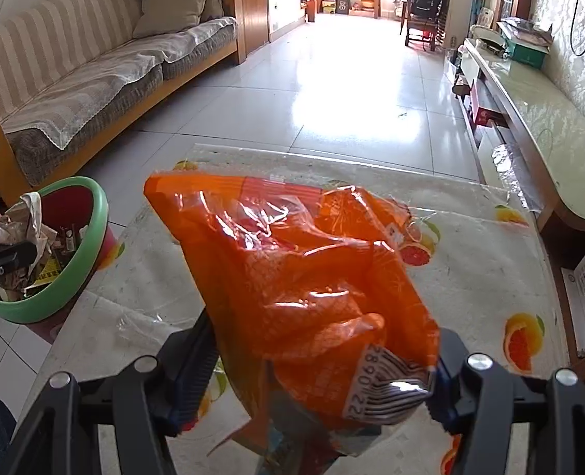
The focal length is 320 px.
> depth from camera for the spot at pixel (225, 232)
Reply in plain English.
The depth of the spot at pixel (225, 232) is 87 millimetres.
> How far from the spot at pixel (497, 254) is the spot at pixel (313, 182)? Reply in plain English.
The 3D distance between the spot at pixel (313, 182) and the spot at pixel (497, 254) comes to 258 millimetres.
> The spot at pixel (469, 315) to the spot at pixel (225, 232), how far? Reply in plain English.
A string stretched from the spot at pixel (469, 315) to the spot at pixel (225, 232) would measure 285 millimetres.
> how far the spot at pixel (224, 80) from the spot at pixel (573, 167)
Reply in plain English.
The Euclidean distance from the spot at pixel (224, 80) to the spot at pixel (573, 167) measures 1928 millimetres.
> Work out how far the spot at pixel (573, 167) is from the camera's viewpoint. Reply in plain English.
The estimated depth of the spot at pixel (573, 167) from the camera is 524 millimetres.
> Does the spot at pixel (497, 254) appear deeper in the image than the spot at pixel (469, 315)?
yes
